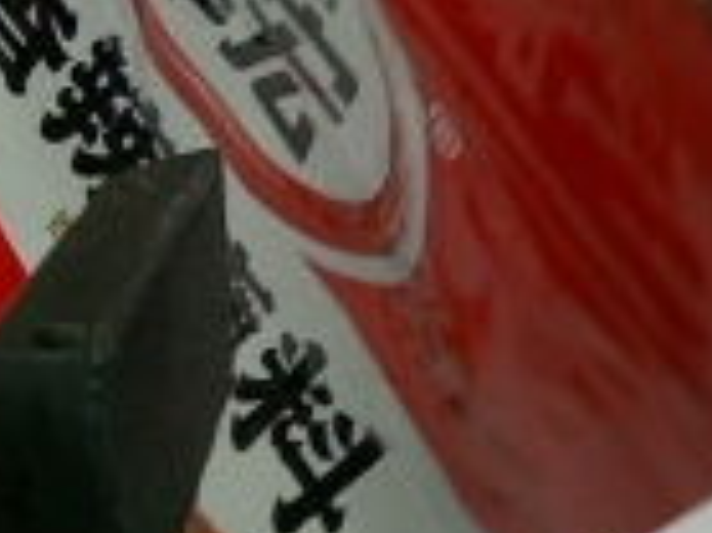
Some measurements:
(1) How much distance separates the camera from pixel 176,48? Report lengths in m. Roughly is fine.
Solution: 0.15 m
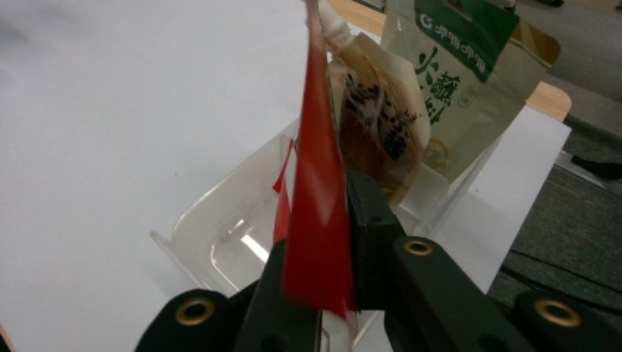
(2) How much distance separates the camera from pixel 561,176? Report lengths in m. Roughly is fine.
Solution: 1.07 m
